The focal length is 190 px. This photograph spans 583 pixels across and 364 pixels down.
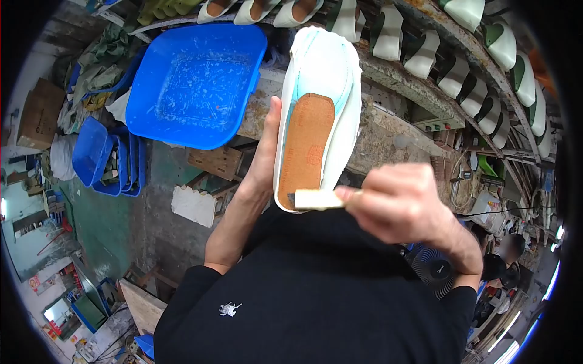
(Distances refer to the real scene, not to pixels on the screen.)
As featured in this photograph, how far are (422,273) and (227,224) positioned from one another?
88.7cm

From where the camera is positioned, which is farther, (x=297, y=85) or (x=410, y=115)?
(x=410, y=115)

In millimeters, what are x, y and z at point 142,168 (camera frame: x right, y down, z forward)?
(-1332, -136, 1373)

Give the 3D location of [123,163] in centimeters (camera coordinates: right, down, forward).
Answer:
(-132.9, -16.5, 110.8)

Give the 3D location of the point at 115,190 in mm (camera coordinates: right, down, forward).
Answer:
(-1417, 59, 1089)

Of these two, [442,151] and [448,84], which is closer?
[448,84]

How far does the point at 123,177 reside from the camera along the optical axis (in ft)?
3.648

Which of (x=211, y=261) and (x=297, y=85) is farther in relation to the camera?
(x=211, y=261)

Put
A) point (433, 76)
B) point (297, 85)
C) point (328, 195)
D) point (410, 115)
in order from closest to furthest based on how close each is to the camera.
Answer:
point (297, 85)
point (328, 195)
point (433, 76)
point (410, 115)

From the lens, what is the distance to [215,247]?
34.0 centimetres

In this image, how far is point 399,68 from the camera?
1.371 ft

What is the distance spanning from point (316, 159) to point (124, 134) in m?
1.917

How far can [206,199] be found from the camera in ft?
3.445

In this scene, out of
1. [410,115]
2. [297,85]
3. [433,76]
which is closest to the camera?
[297,85]

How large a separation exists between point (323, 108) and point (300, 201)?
0.107 m

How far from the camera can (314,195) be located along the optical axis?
0.212 metres

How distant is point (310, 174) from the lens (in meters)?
0.222

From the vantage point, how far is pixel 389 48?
328mm

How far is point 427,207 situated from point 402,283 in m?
0.181

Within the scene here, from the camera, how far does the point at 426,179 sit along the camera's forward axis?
0.151 meters

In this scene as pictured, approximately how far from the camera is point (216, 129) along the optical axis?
0.715 meters

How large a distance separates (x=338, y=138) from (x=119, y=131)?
81.32 inches

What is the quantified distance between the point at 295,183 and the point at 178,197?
42.87 inches
